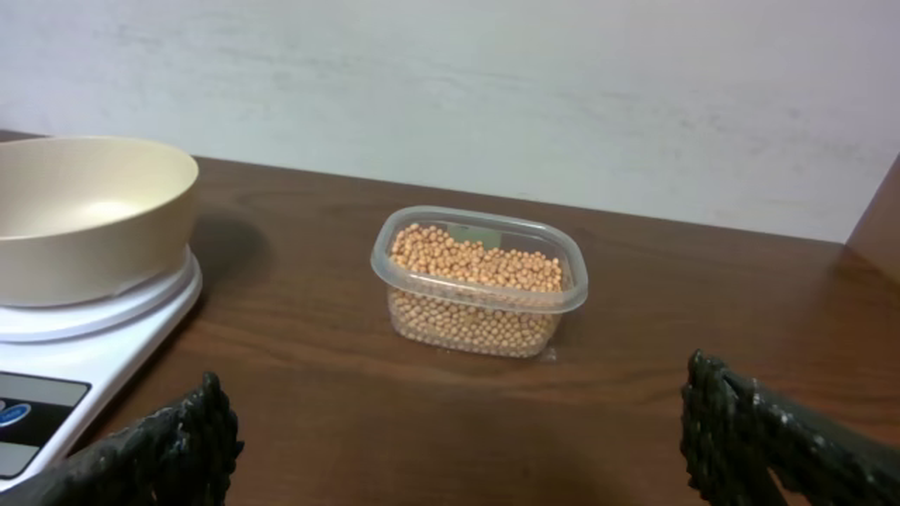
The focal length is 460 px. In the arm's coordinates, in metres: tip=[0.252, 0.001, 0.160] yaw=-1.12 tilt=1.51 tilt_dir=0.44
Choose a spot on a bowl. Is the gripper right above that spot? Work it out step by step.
Bowl: at (94, 190)
Spot straight below the gripper: below the picture
Gap right in the picture ~ -0.280 m
Gap up in the picture ~ 0.279 m
Picture right, in the arm's axes = (cos(yaw), sin(yaw)) = (cos(-1.12), sin(-1.12)) = (0.436, -0.900)
Picture up, in the arm's axes = (-sin(yaw), cos(yaw)) = (0.900, 0.436)
Move = gap right * picture right + gap up * picture up = -0.280 * (0.436, -0.900) + 0.279 * (0.900, 0.436) = (0.129, 0.374) m
Target = tip + move = (0.252, 0.001) + (0.129, 0.374) = (0.381, 0.375) m
Distance to move = sqrt(0.129**2 + 0.374**2) = 0.396 m
Lined up (within 0.02 m)? 0.396 >= 0.02, so no
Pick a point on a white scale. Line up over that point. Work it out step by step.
White scale: at (76, 346)
Spot straight below the gripper: below the picture
Gap right in the picture ~ -0.217 m
Gap up in the picture ~ 0.152 m
Picture right, in the arm's axes = (cos(yaw), sin(yaw)) = (cos(-1.12), sin(-1.12)) = (0.436, -0.900)
Picture up, in the arm's axes = (-sin(yaw), cos(yaw)) = (0.900, 0.436)
Move = gap right * picture right + gap up * picture up = -0.217 * (0.436, -0.900) + 0.152 * (0.900, 0.436) = (0.042, 0.262) m
Target = tip + move = (0.252, 0.001) + (0.042, 0.262) = (0.294, 0.263) m
Distance to move = sqrt(0.042**2 + 0.262**2) = 0.265 m
Already lined up (within 0.02 m)? 0.265 >= 0.02, so no
